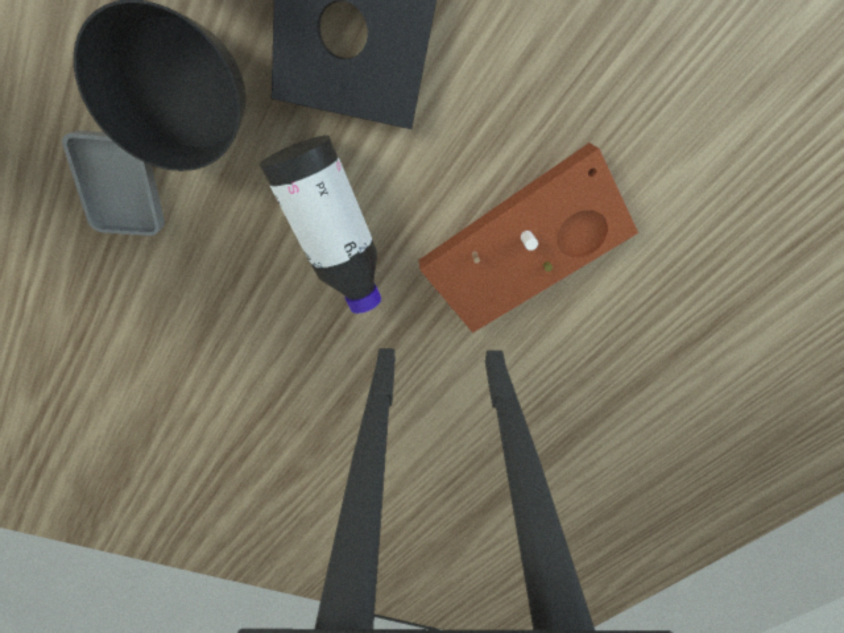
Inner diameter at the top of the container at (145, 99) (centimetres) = 9.5
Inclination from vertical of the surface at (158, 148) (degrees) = 10
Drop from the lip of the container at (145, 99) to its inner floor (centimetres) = 3.8
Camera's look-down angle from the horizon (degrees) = 56
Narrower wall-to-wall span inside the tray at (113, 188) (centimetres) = 4.8
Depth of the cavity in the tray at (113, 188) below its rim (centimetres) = 0.8
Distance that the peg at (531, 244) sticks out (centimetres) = 1.6
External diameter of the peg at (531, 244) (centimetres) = 1.0
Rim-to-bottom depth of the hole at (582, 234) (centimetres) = 0.7
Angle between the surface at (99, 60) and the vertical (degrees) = 10
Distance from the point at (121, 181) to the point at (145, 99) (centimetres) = 7.0
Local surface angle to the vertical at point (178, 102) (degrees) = 90
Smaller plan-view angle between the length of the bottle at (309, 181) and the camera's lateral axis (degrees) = 72
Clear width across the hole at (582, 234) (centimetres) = 4.4
